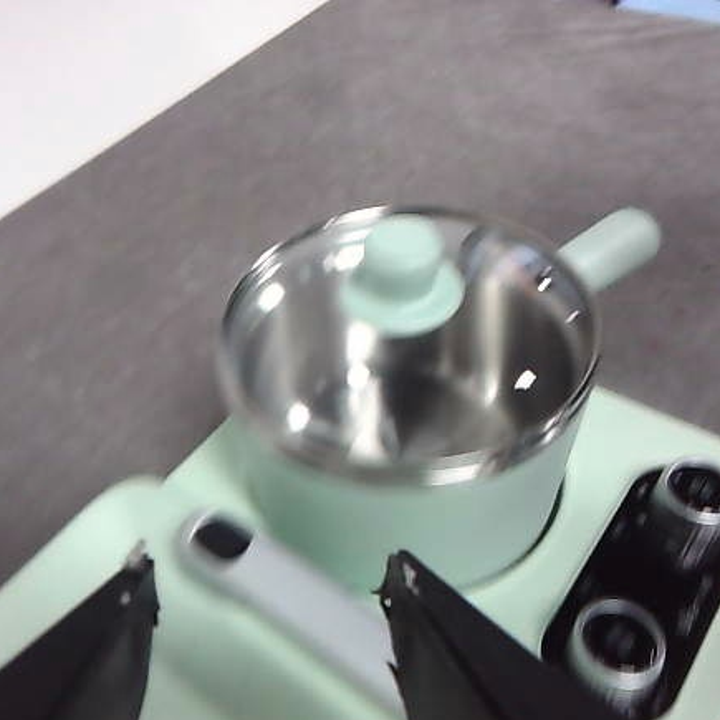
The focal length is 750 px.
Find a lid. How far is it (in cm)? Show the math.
Location: (368, 305)
Opposite edges: (222, 333), (596, 356)
Size in pixels = √((596 − 222)² + (356 − 333)²) = 375 px
Physical size ≈ 15.4 cm
Depth = focal length × physical size ÷ size in pixels = 750 × 15.4 ÷ 375 = 30.8 cm
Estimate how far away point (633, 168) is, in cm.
61.6
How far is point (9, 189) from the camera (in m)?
0.683
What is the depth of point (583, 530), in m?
0.346
